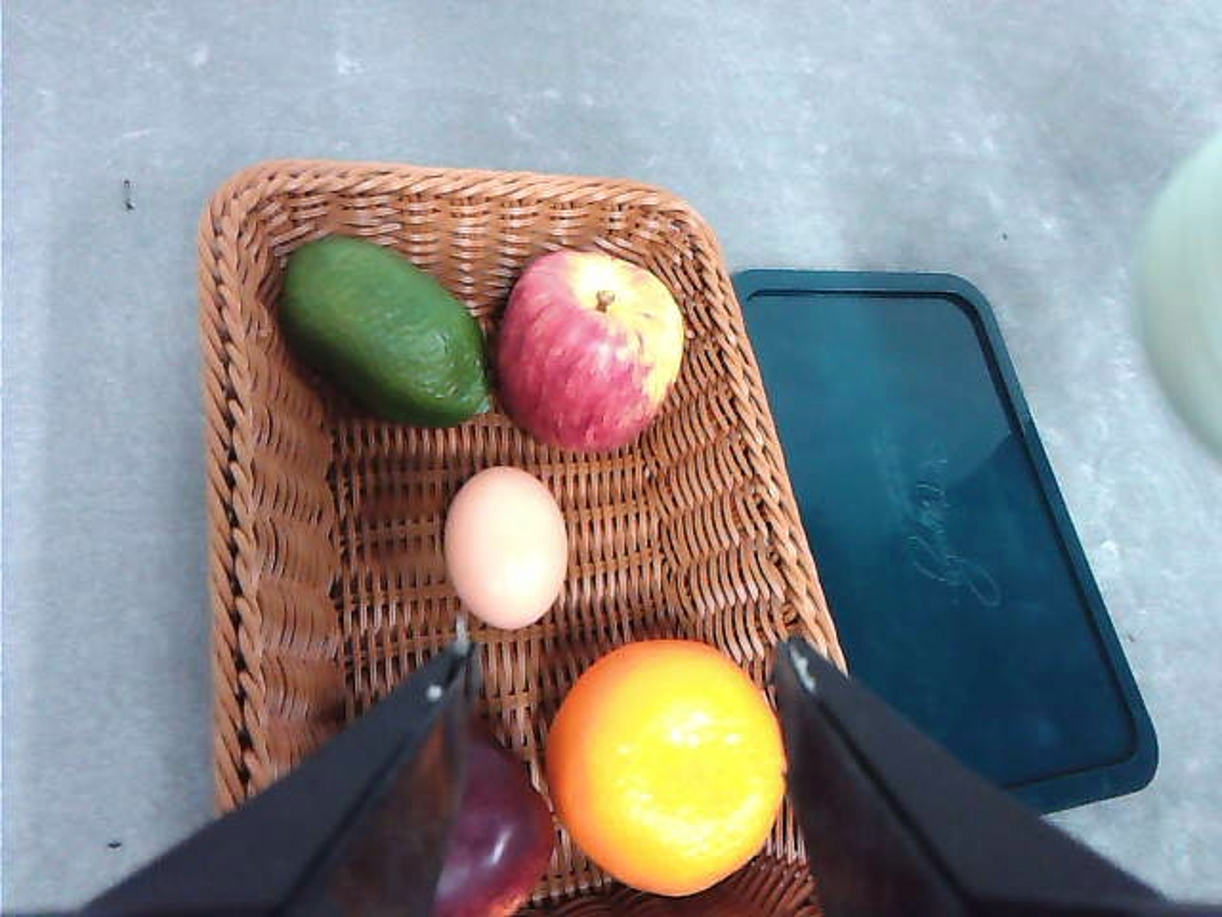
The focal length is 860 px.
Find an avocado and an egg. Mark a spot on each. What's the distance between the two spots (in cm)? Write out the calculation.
Avocado: pixel (367, 316), depth: about 30.0 cm
Egg: pixel (506, 543), depth: about 29.7 cm
Gap across the image: about 9.2 cm
Depth gap = 30.0 - 29.7 = 0.3 cm
Total distance = sqrt(gap across the image^2 + depth gap^2) = sqrt(9.2^2 + 0.3^2) = 9.2 cm
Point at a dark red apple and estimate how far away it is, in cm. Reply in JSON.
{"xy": [503, 835], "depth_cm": 24.3}
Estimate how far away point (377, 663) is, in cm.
30.6
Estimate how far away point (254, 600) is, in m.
0.253
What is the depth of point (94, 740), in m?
0.281
